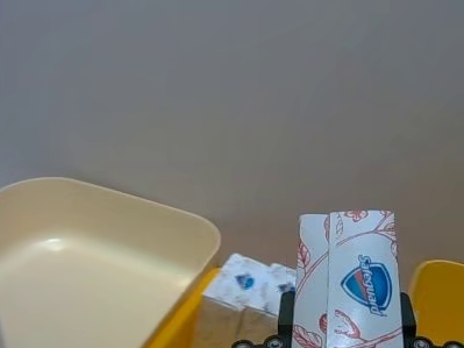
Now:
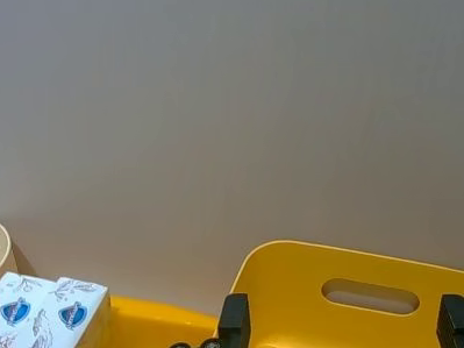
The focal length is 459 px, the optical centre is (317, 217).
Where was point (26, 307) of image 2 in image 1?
[251, 280]
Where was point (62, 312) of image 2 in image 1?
[279, 287]
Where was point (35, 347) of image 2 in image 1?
[266, 307]
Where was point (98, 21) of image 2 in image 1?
[346, 74]
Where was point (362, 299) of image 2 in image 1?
out of view
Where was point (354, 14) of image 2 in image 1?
out of view
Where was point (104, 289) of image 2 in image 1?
hidden
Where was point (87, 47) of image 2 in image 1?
[331, 92]
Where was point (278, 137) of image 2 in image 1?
[463, 172]
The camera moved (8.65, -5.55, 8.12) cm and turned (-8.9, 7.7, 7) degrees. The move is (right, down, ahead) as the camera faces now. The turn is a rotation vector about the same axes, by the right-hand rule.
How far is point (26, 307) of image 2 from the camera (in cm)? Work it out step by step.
In image 1: (251, 280)
Lens distortion: small
Corrected for the turn = (251, 280) rotated by (8.9, -7.7, -7) degrees = (192, 221)
Shift in x = 192 - 26 = 166 px
Pixels from centre = 192 - 317 = -125 px
Depth = (focal length * move right - pixels from centre * move ahead) / shift = (459 * 8.65 - (-125) * 8.12) / 166 = (3970.35 - (-1015)) / 166 = 4985.35 / 166 = 30.0 cm
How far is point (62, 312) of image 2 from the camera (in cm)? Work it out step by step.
In image 1: (279, 287)
Lens distortion: small
Corrected for the turn = (279, 287) rotated by (8.9, -7.7, -7) degrees = (221, 224)
Shift in x = 221 - 62 = 159 px
Pixels from centre = 221 - 317 = -96 px
Depth = (focal length * move right - pixels from centre * move ahead) / shift = (459 * 8.65 - (-96) * 8.12) / 159 = (3970.35 - (-779.52)) / 159 = 4749.87 / 159 = 29.9 cm
